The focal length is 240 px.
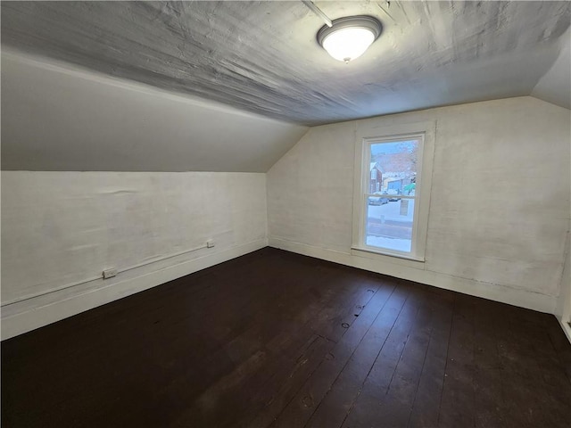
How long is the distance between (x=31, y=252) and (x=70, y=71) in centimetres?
177

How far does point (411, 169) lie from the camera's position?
308 cm

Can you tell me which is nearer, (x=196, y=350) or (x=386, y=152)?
(x=196, y=350)

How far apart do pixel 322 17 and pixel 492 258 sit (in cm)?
294

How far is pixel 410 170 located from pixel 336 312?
78.3 inches

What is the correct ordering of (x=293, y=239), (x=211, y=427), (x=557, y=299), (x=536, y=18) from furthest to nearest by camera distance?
(x=293, y=239) > (x=557, y=299) > (x=211, y=427) > (x=536, y=18)

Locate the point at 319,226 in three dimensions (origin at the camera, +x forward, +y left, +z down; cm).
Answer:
(401, -57, 21)

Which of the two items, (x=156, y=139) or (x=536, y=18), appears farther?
(x=156, y=139)

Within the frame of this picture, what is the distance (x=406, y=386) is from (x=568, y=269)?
199cm

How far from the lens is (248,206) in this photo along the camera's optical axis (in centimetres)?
436

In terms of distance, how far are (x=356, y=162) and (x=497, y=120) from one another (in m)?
1.54

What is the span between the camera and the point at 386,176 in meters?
3.30

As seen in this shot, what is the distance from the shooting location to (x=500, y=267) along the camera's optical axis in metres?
2.61

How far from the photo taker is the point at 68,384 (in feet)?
5.63

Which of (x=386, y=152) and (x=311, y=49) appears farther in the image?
(x=386, y=152)

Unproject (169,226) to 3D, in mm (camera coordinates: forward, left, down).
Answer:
(3297, 1588, 164)

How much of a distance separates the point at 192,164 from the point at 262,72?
195 cm

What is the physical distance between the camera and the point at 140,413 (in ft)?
4.92

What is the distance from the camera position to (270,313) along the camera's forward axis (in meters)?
2.55

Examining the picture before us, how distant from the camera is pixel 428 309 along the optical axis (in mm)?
2543

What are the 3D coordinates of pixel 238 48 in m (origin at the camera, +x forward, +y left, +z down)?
(1.41, 0.27, -0.96)

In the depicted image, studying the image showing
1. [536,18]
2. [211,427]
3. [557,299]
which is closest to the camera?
[536,18]

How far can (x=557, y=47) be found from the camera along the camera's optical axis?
139 centimetres
